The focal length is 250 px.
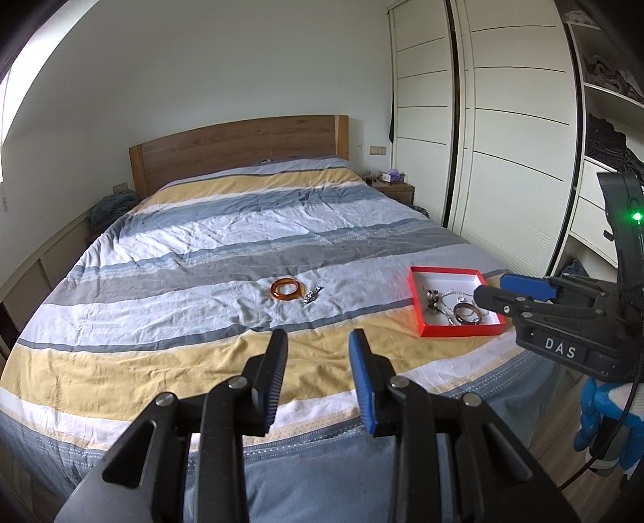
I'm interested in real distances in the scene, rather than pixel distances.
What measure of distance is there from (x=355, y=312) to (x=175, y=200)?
140.2 centimetres

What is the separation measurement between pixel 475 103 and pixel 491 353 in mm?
1570

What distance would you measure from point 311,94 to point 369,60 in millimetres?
693

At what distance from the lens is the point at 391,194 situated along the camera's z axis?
76.76 inches

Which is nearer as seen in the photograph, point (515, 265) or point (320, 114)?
point (515, 265)

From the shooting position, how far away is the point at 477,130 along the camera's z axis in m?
1.159

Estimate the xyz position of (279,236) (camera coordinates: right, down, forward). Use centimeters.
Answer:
(-14.2, -12.1, 87.6)

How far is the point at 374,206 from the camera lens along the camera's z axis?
1.152 m

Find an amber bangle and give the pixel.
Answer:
[287,289]

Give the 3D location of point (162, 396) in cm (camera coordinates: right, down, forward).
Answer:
(-5.5, 4.4, 6.6)

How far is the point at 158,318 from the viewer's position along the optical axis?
496mm

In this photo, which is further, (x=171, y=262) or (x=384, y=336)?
(x=171, y=262)

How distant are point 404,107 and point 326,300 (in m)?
2.083

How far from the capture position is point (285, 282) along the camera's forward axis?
627 mm

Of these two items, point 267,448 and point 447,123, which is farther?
point 447,123

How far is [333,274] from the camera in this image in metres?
0.651

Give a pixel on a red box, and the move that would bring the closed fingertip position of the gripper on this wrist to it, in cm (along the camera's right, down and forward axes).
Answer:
[420,305], offset (21.4, 3.9, 35.9)

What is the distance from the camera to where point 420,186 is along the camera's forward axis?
1.900 metres

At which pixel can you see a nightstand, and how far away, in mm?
(392, 188), 1931 mm

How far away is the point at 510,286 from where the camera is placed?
6.78 inches
